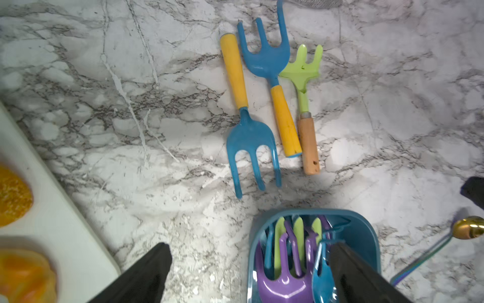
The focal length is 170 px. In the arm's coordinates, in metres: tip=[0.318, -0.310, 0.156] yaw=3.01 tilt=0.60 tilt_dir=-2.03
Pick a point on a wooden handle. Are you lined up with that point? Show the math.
Wooden handle: at (305, 123)
Going straight down, the gripper lands at: (224, 202)
Gap right in the image ≈ 0.115 m
Gap up in the image ≈ 0.106 m
Image right, in the arm's axes = (cos(yaw), sin(yaw)) = (cos(3.01), sin(3.01)) = (-0.991, 0.131)
Image up, in the arm's axes = (-sin(yaw), cos(yaw)) = (-0.131, -0.991)
Move = gap right * image right + gap up * image up = 0.115 * (-0.991, 0.131) + 0.106 * (-0.131, -0.991) = (-0.128, -0.090) m
Goal = tip + move = (0.318, -0.310) + (-0.128, -0.090) = (0.190, -0.400) m
Length of the move = sqrt((-0.128)^2 + (-0.090)^2) = 0.156 m
Lined up (within 0.02 m)? 0.156 >= 0.02, so no
